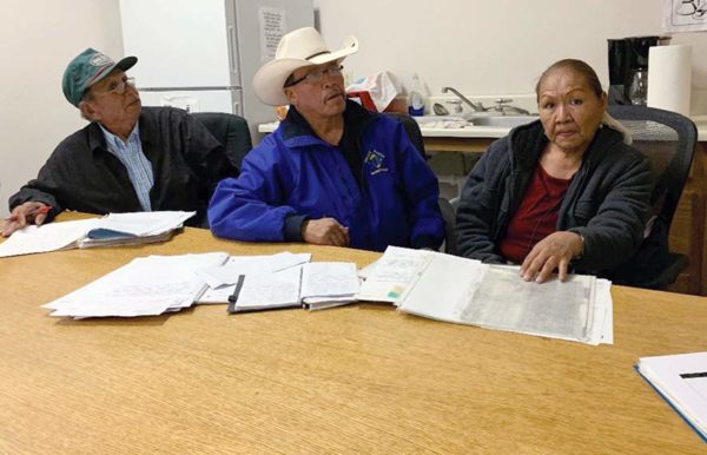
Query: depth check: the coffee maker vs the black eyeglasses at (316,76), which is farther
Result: The coffee maker, I'd say.
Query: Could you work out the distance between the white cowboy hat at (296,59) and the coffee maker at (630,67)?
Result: Looks like 153 centimetres.
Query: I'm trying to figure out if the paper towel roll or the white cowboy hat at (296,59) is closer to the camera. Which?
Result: It's the white cowboy hat.
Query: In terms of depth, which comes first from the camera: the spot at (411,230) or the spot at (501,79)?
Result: Pretty sure it's the spot at (411,230).
